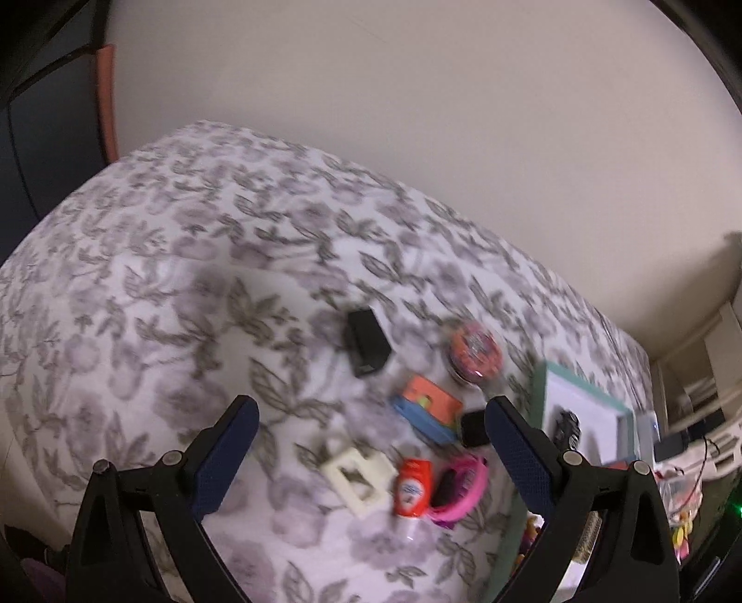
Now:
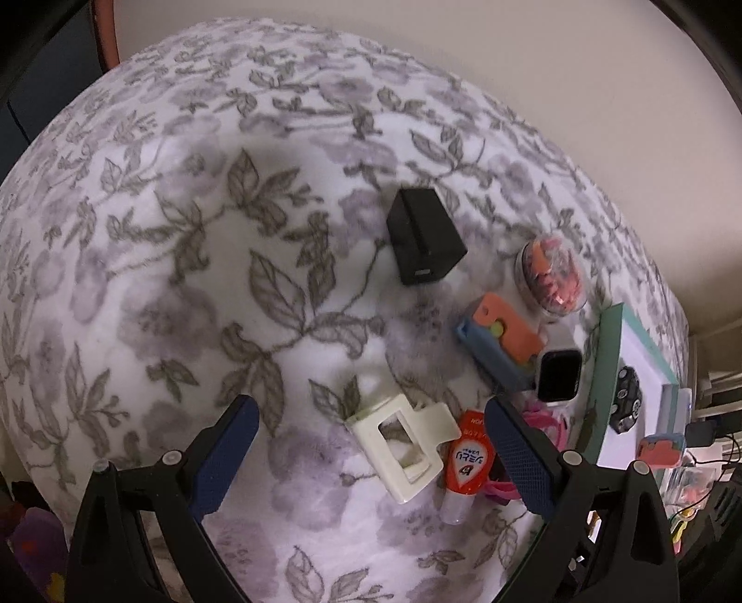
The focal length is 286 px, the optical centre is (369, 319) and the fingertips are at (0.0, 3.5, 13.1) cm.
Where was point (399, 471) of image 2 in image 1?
[358, 501]
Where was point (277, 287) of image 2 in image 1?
[269, 383]
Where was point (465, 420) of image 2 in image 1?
[406, 465]
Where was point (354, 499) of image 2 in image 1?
[330, 524]
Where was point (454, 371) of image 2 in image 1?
[396, 434]
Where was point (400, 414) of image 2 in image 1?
[354, 462]
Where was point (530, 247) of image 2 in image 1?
[454, 337]
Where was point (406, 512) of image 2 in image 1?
[370, 534]
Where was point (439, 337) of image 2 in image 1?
[383, 411]
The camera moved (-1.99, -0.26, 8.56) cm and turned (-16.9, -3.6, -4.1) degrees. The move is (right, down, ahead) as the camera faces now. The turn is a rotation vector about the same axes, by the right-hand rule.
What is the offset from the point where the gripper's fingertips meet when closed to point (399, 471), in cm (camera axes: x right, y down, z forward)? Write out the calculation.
In image 1: (358, 501)
Lens distortion: too large to triangulate
Estimated depth ≈ 12.6 cm
Right of the camera ≈ 1.5 cm
Down from the camera ≈ 7.5 cm
From the fingertips = (right, down, depth) − fingertips = (1.5, 7.5, 12.6) − (0.0, 3.5, 13.1) = (1.5, 4.0, -0.5) cm
Between the fingers? no
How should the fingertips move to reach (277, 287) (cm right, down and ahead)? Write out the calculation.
In image 1: (269, 383)
Lens distortion: too large to triangulate
Estimated depth ≈ 16.6 cm
Right of the camera ≈ -5.6 cm
Down from the camera ≈ -1.9 cm
From the fingertips = (right, down, depth) − fingertips = (-5.6, -1.9, 16.6) − (0.0, 3.5, 13.1) = (-5.6, -5.4, 3.5) cm
Between the fingers? no
